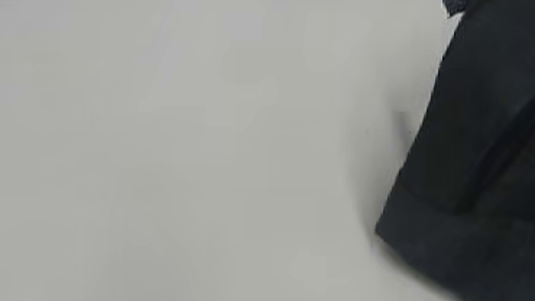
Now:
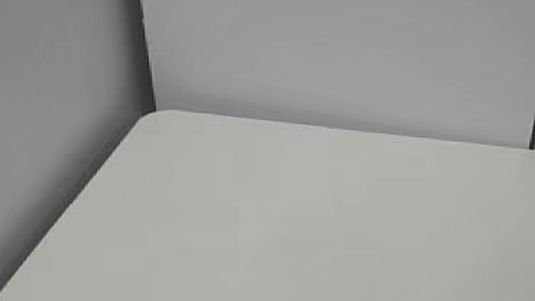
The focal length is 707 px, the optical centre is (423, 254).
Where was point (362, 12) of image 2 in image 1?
out of view
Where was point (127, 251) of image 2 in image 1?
out of view
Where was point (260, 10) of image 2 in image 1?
out of view
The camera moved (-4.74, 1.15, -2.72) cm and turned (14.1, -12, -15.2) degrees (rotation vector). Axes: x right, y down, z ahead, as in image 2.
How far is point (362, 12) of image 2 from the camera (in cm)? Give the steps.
Same point in image 1: out of view, so can't triangulate
Estimated depth ≈ 60.1 cm
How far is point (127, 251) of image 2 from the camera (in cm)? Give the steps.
Same point in image 1: out of view, so can't triangulate
Estimated depth ≈ 51.3 cm
